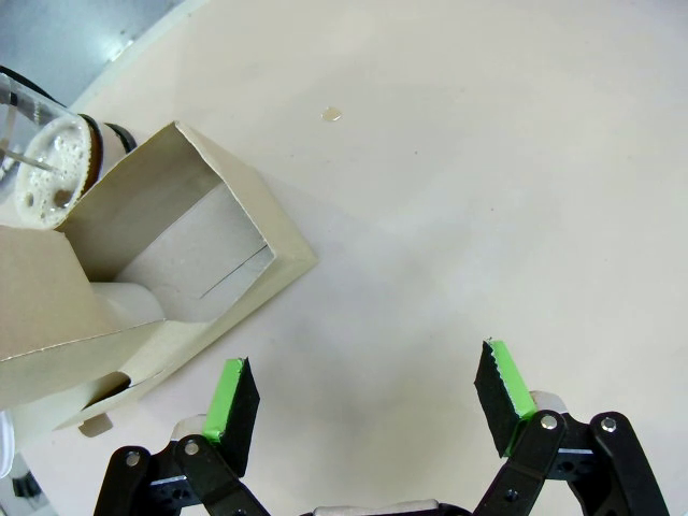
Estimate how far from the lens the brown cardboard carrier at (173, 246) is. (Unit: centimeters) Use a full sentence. In this image, the depth of the brown cardboard carrier at (173, 246) is roughly 26.3 cm.
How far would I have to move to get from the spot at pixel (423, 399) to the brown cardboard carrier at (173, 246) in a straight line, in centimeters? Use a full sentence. distance from the spot at pixel (423, 399) to the brown cardboard carrier at (173, 246) is roughly 20.0 cm
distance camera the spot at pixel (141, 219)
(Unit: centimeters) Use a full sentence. The camera sees the spot at pixel (141, 219) at a depth of 22.7 cm.
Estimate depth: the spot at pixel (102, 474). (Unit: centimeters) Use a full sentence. Along the camera's viewing axis, the spot at pixel (102, 474) is 26.5 cm out.
